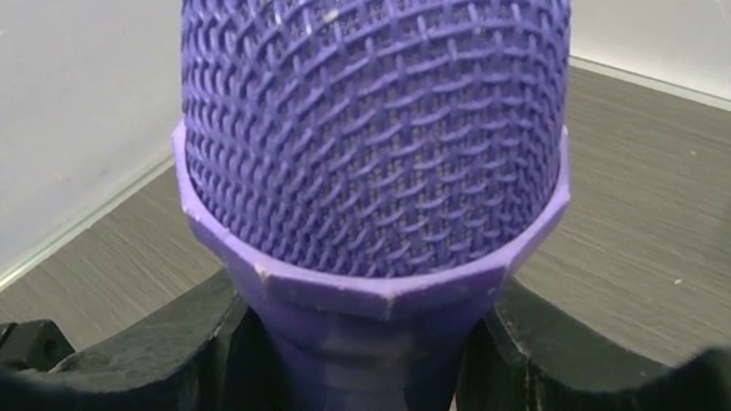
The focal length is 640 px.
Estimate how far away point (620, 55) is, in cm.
67.3
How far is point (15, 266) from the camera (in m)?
0.573
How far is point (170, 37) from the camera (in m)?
0.705
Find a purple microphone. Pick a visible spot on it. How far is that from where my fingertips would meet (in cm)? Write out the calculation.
Where the fingertips would meet: pixel (368, 250), depth ≈ 14.9 cm
Purple microphone: pixel (373, 138), depth ≈ 7.0 cm
Ahead = object depth − fingertip depth = 7.0 − 14.9 = -7.9 cm
Right of the fingertips ≈ 0.2 cm
Down from the fingertips ≈ -2.2 cm
Straight-line distance = √(ahead² + right² + down²) = √((-7.9)² + 0.2² + (-2.2)²) = 8.2 cm
